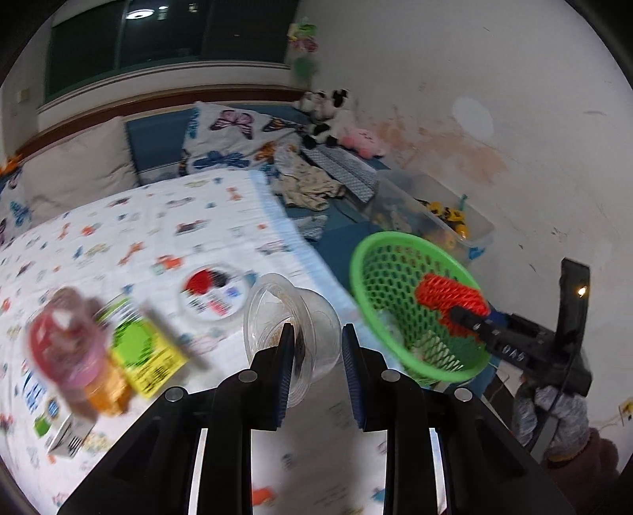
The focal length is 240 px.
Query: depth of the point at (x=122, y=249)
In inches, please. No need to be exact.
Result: I'd say 11 in.
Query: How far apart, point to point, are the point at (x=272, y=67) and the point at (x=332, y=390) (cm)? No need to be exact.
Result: About 212 cm.
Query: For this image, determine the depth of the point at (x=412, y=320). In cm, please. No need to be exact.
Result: 50 cm from the camera.
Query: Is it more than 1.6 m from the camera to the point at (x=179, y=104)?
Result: No.
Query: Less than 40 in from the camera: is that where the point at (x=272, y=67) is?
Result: No.
